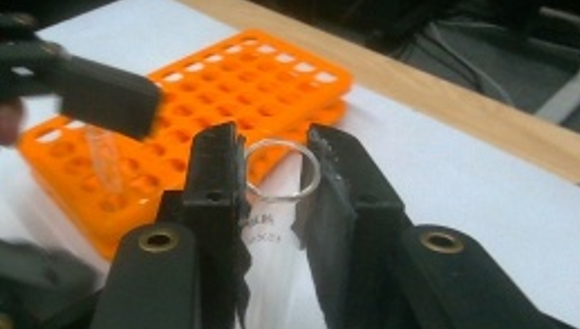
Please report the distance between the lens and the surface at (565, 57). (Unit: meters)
about 1.826 meters
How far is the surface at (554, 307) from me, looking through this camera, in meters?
about 0.312 meters
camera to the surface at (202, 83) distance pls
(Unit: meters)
about 0.383 meters
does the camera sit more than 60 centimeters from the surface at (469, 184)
no
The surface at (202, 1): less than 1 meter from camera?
yes
